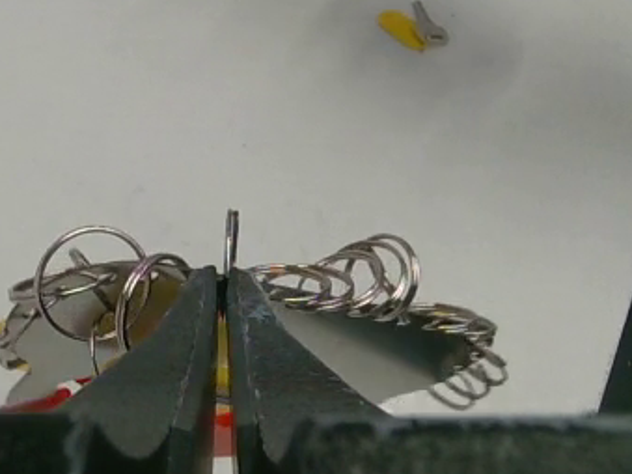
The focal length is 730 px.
1. how far is it the point at (424, 250) to the point at (224, 148)
(in inches) No need to be exact. Number only.
6
2. Who is nearer to the camera, the point at (424, 250) or the point at (351, 23)?
point at (424, 250)
3. Measure how far the point at (500, 84) and the point at (166, 140) are from each other. (in inches) No need to be exact. Number only.
10
4. How distant is the point at (351, 23) from the point at (621, 338) (inches)? No need to be exact. Number only.
12
5. Which is closer: the point at (500, 84), the point at (621, 338)?
point at (621, 338)
